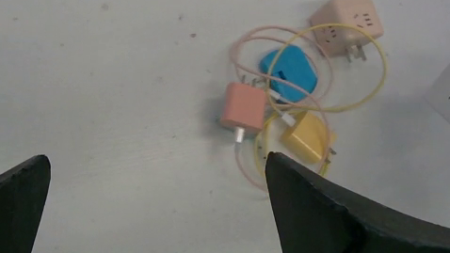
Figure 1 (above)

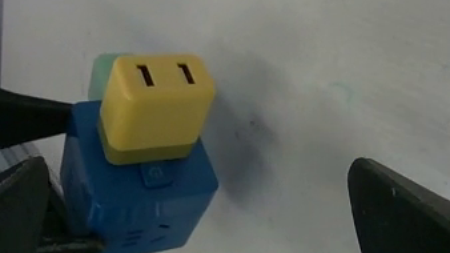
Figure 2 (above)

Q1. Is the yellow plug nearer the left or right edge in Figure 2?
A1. left

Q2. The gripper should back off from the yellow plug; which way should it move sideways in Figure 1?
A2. left

